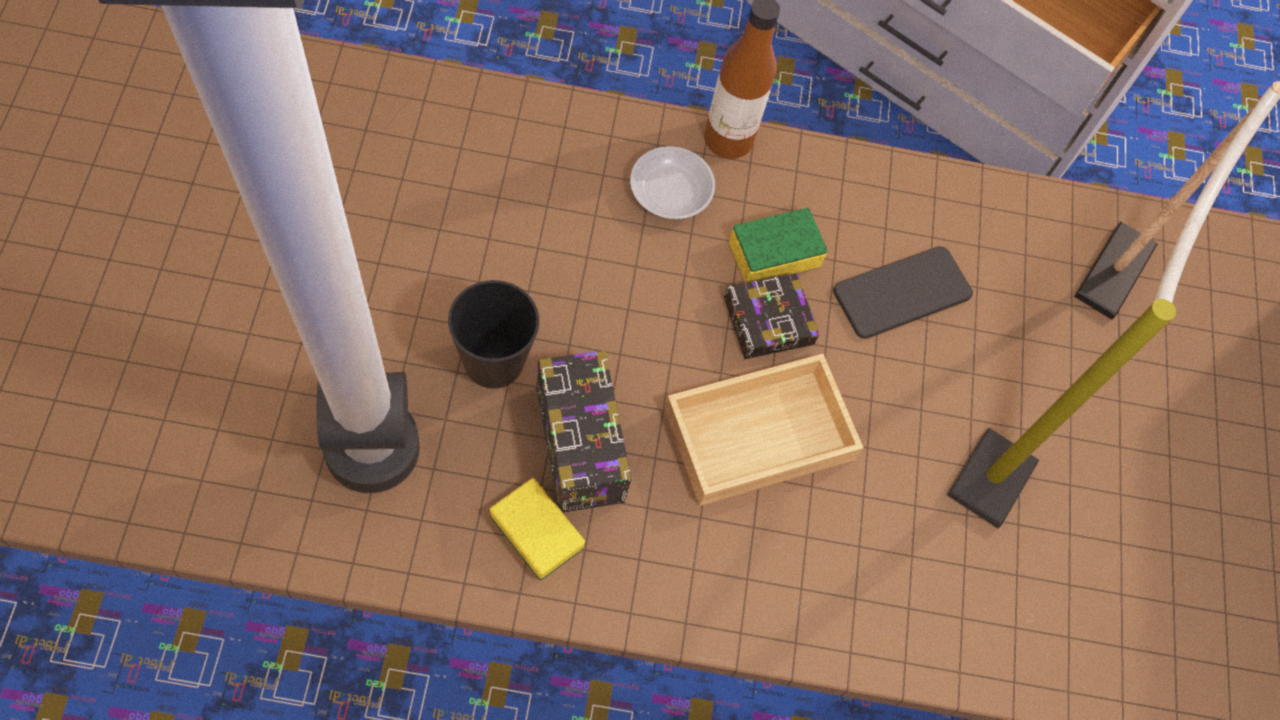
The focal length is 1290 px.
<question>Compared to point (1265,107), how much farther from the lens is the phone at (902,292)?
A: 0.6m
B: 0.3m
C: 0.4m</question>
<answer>B</answer>
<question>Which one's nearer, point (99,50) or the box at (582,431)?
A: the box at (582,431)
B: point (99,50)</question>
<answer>A</answer>
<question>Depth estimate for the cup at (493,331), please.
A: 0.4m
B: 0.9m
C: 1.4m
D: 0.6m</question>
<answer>C</answer>
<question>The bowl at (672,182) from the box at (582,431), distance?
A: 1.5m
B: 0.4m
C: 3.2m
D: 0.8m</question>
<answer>B</answer>
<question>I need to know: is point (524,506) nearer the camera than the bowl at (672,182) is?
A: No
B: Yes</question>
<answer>B</answer>
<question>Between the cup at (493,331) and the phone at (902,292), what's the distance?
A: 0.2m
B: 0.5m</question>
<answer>B</answer>
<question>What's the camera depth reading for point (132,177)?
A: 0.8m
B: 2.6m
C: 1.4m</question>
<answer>C</answer>
